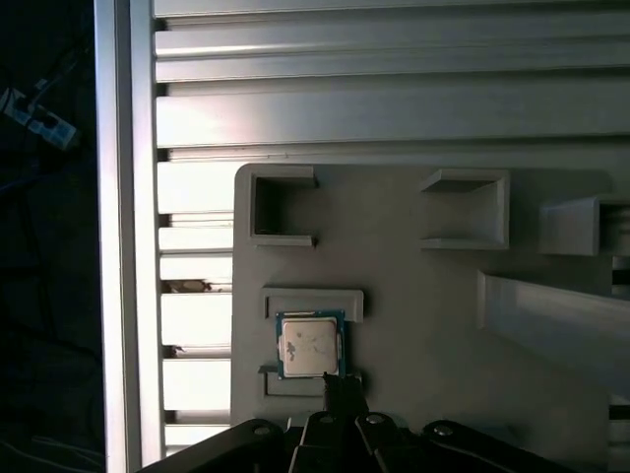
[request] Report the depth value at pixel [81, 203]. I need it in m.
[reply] 1.068 m
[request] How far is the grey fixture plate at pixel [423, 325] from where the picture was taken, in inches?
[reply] 8.8 in
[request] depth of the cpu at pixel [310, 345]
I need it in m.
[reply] 0.211 m
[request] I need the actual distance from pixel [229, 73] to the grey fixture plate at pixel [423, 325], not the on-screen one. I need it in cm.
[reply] 18.7 cm
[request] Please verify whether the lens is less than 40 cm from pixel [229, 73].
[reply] yes
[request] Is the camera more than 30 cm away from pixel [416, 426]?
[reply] no
